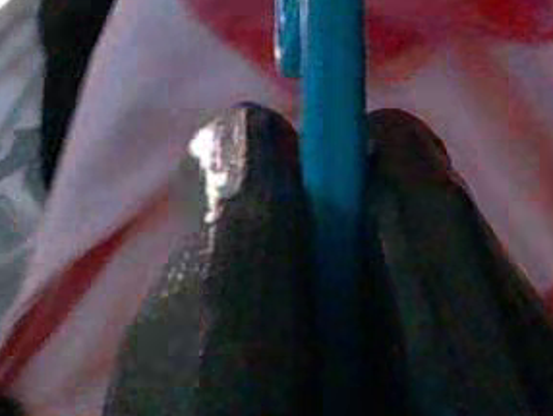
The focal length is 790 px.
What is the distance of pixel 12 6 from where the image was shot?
0.684 metres

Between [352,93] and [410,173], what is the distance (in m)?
0.010

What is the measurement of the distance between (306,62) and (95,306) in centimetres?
25.6

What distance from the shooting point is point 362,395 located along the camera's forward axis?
7.0 cm

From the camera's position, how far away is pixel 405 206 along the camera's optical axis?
0.234 ft

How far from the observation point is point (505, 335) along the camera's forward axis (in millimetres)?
63

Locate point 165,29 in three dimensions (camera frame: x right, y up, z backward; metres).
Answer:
(-0.038, 0.061, -0.261)

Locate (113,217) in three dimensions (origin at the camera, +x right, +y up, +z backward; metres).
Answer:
(-0.061, -0.003, -0.295)

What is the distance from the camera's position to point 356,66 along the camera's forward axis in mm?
79

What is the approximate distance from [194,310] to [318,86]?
2.7cm

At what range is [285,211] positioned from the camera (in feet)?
0.240

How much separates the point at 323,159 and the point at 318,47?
0.040ft

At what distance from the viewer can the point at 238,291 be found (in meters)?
0.065

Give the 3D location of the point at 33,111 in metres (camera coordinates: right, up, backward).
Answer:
(-0.214, 0.085, -0.680)

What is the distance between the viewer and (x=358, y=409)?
0.228 ft

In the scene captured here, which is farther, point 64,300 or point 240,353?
point 64,300

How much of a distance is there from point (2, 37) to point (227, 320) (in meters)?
0.675

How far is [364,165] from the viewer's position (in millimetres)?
78
